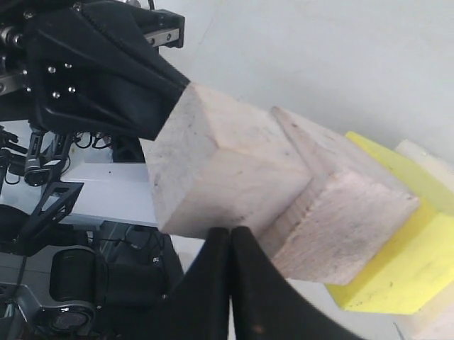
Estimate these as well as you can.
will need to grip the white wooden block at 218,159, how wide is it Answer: ~2.1 inches
